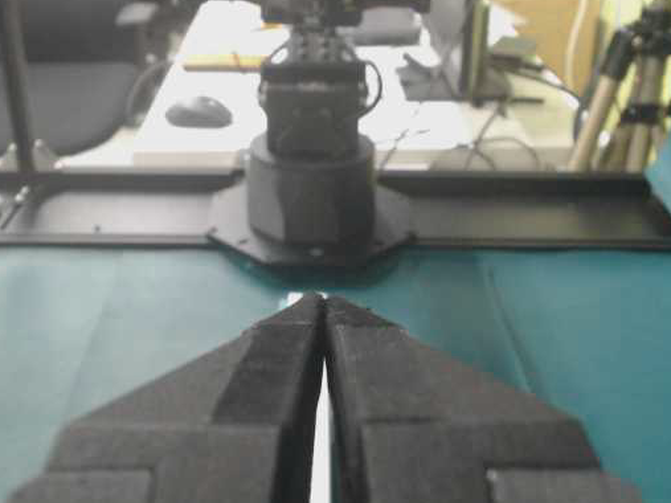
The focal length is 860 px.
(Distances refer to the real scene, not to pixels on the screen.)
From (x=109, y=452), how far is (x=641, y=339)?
0.670 m

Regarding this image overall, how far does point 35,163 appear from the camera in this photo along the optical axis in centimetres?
89.9

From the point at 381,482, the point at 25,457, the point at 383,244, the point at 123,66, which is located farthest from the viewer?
the point at 123,66

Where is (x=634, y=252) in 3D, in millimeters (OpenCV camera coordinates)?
(285, 1, 827)

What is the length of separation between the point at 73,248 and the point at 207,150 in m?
0.335

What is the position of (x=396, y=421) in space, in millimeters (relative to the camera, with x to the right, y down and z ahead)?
(6, 18, 91)

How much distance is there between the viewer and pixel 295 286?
29.36 inches

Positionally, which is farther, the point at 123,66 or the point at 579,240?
the point at 123,66

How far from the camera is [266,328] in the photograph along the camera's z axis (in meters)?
0.131

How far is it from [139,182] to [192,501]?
0.858 m

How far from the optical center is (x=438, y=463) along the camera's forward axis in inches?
3.19

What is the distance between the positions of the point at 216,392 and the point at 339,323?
1.52 inches

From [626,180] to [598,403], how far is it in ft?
1.287

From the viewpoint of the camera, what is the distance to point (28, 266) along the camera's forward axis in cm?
75.9

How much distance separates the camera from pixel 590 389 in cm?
63.3

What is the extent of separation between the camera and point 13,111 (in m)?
0.866

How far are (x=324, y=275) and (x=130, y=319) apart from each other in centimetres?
17.5

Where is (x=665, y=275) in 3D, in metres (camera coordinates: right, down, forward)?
(0.299, 0.022, 0.787)

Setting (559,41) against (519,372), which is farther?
(559,41)

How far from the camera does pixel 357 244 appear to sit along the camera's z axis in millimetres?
788

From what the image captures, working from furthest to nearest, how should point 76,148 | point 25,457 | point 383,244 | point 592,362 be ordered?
point 76,148 > point 383,244 > point 592,362 > point 25,457

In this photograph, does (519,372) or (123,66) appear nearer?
(519,372)

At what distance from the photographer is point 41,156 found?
910 millimetres
